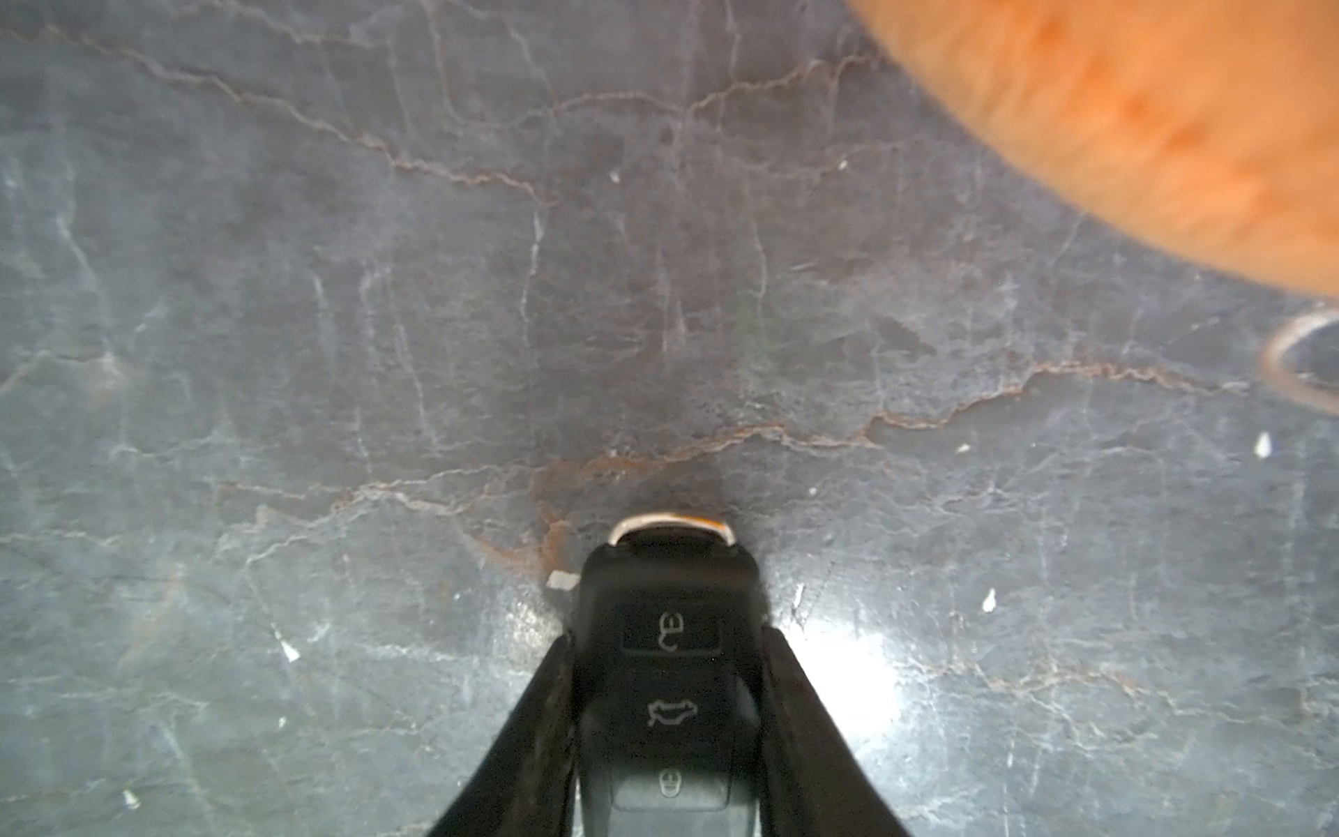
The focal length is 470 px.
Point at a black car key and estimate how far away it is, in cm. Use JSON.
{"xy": [667, 626], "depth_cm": 7.6}
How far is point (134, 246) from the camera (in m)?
0.077
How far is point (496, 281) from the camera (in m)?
0.079
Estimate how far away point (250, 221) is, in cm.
7.7
